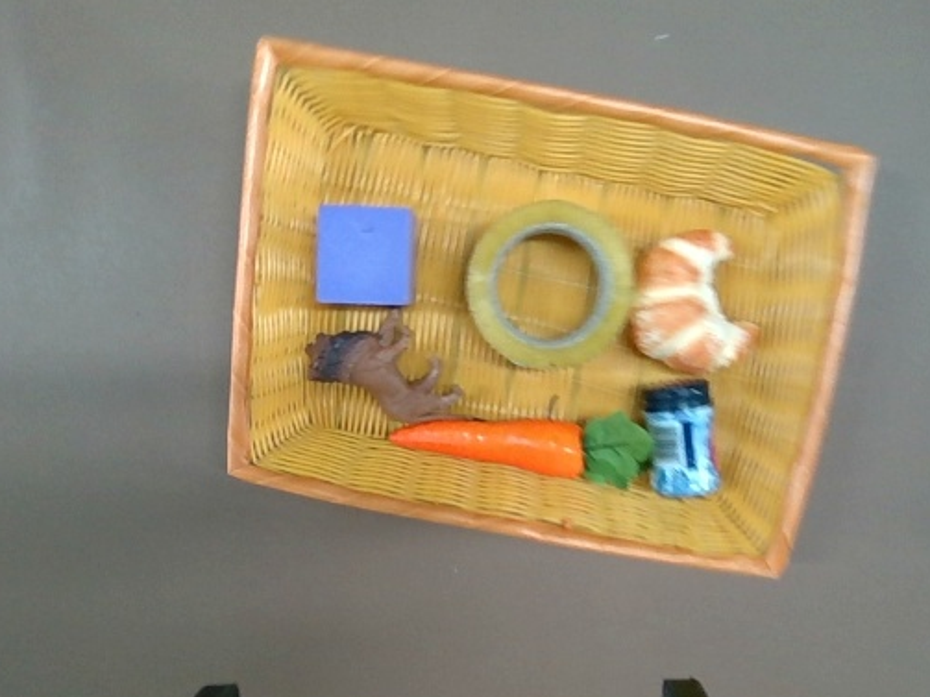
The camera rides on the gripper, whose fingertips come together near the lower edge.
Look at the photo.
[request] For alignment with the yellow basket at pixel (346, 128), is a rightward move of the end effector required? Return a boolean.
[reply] False
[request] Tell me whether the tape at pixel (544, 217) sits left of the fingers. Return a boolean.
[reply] False
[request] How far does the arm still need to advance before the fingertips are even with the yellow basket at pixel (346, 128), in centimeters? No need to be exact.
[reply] 36 cm more.
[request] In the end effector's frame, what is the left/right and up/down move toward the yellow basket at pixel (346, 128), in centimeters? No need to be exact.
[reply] Move the gripper 9 cm left and 23 cm up.
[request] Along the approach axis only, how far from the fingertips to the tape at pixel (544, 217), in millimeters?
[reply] Something like 331 mm.
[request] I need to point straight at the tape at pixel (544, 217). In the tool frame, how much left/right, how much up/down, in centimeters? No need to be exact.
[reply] In gripper coordinates, pointing the fingers straight at the tape at pixel (544, 217) calls for a shift of 4 cm right and 16 cm up.
